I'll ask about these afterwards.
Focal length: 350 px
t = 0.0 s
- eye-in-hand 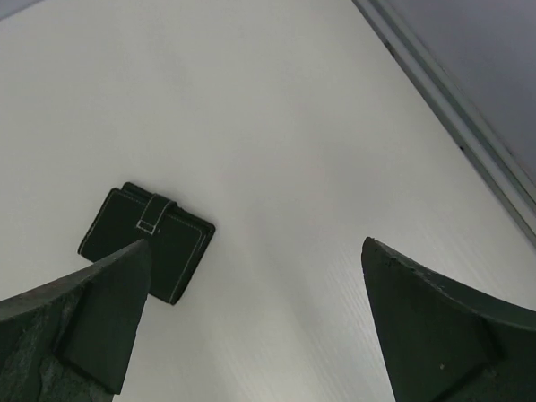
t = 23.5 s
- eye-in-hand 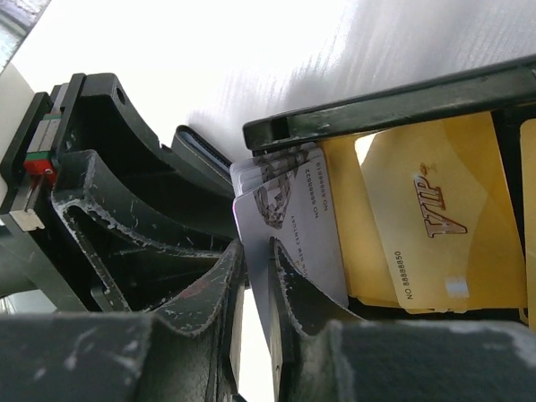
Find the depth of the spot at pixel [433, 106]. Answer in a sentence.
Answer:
That's 9.2 centimetres.
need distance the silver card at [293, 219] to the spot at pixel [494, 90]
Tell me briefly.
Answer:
About 8.9 centimetres.
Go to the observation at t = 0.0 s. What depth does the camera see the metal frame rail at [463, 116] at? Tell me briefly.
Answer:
33.7 centimetres from the camera.
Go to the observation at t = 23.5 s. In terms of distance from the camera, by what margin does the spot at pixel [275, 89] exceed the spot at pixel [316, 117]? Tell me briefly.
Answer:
By about 9.2 centimetres.
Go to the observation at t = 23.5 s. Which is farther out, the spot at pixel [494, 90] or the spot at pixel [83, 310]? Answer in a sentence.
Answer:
The spot at pixel [83, 310] is more distant.
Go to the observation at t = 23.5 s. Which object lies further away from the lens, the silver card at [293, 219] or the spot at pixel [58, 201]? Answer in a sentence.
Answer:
The silver card at [293, 219] is deeper.
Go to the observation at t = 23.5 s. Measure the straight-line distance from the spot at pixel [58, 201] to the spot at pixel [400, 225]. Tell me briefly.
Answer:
About 13.3 centimetres.
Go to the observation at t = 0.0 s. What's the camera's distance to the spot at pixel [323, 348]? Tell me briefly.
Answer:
Somewhere near 29.4 centimetres.
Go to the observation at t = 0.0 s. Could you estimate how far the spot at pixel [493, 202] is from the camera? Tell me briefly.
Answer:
Roughly 31.1 centimetres from the viewpoint.
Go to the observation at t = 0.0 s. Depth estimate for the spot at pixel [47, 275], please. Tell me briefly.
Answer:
33.2 centimetres, roughly.
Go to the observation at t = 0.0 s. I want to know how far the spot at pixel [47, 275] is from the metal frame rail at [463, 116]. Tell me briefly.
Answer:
42.9 centimetres or so.
